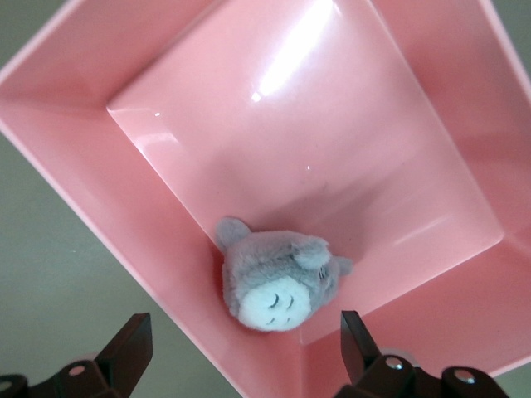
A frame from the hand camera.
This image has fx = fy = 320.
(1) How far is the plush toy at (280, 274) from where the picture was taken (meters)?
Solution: 0.223
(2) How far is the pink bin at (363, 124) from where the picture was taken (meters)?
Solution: 0.258
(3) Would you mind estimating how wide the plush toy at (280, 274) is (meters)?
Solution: 0.092
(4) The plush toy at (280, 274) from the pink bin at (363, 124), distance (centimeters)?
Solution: 13.6
